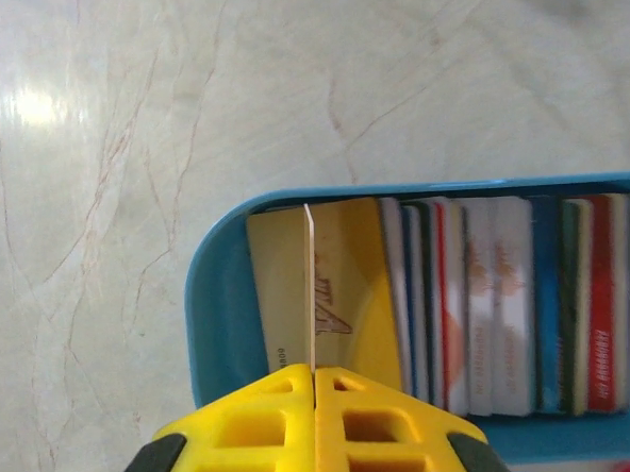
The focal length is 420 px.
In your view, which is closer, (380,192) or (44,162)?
(380,192)

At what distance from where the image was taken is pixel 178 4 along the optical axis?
17.2 cm

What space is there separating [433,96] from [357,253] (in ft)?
0.255

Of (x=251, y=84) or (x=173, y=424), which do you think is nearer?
(x=173, y=424)

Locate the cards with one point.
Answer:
[506,307]

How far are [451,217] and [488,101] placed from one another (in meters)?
0.061

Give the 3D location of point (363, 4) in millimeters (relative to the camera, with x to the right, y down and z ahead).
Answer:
(20, -97, 175)

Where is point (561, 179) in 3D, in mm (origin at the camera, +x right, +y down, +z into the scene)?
(82, -19, 139)

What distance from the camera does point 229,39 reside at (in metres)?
0.174

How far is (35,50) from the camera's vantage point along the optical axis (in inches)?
6.76

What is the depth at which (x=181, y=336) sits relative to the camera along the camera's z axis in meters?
0.185

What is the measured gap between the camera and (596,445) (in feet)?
0.497

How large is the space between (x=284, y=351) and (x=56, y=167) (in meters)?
0.125

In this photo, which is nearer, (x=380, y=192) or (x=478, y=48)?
(x=380, y=192)

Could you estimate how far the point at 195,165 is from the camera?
0.178 metres

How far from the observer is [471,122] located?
0.180 metres

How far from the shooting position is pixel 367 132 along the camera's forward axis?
0.179 metres

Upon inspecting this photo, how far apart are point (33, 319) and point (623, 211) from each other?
247mm

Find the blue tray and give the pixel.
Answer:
(213, 329)
